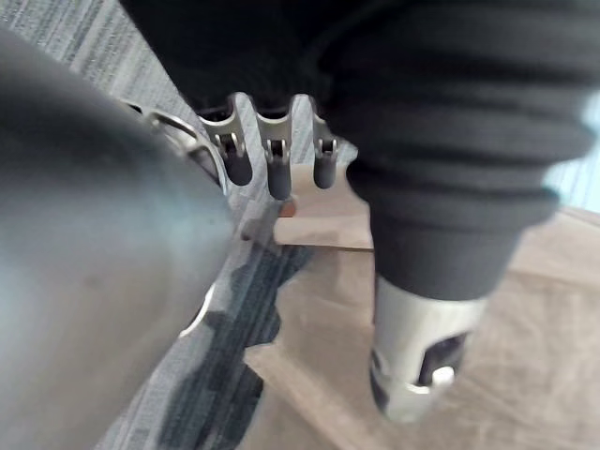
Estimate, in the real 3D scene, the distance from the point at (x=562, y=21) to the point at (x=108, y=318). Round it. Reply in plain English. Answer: Straight-line distance, the point at (x=562, y=21) to the point at (x=108, y=318): 0.13 meters.
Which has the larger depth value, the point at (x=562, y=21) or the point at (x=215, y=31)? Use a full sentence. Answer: Of the point at (x=562, y=21) and the point at (x=215, y=31), the one sitting further away is the point at (x=215, y=31).
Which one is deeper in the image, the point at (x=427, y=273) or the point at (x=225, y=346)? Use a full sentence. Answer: Between the point at (x=225, y=346) and the point at (x=427, y=273), the one lying at greater depth is the point at (x=225, y=346).
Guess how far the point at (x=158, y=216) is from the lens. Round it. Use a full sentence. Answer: The scene depth at the point at (x=158, y=216) is 0.09 meters.
